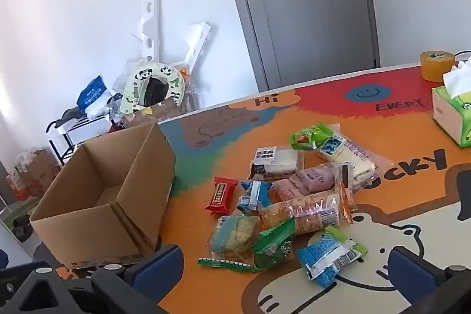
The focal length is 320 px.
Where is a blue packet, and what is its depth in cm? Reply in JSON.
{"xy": [323, 259], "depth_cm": 29.5}
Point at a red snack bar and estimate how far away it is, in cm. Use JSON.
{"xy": [225, 187], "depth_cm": 42.8}
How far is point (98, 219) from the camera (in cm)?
31.0
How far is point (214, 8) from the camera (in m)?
1.791
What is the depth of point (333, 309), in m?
0.270
